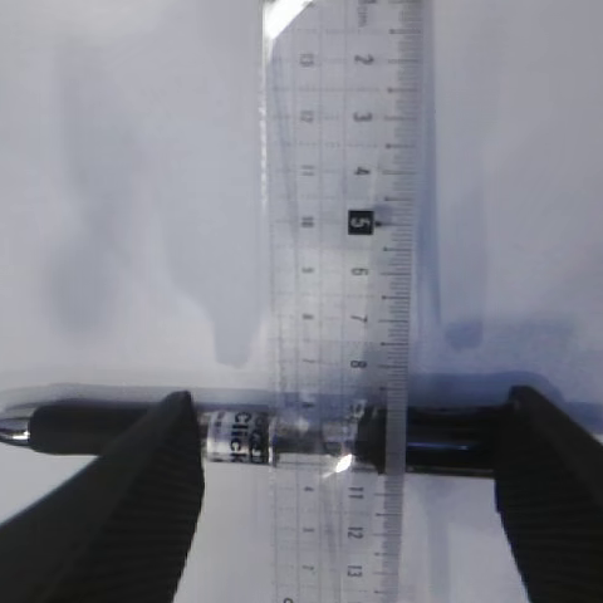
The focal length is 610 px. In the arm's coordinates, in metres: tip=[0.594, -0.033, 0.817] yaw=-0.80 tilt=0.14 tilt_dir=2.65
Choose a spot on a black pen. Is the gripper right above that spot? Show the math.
Black pen: pixel (108, 426)
Going straight down, the gripper lands at: (351, 369)
Gap right in the image ~ -0.056 m
Gap up in the image ~ -0.018 m
Image right, in the arm's axes = (cos(yaw), sin(yaw)) = (cos(-0.80), sin(-0.80)) = (0.697, -0.717)
Image up, in the arm's axes = (-sin(yaw), cos(yaw)) = (0.717, 0.697)
Move = gap right * image right + gap up * image up = -0.056 * (0.697, -0.717) + (-0.018) * (0.717, 0.697) = (-0.052, 0.028) m
Goal = tip + move = (0.594, -0.033) + (-0.052, 0.028) = (0.542, -0.005) m
Distance to move = sqrt((-0.052)**2 + 0.028**2) = 0.059 m
Lined up (within 0.02 m)? 0.059 >= 0.02, so no
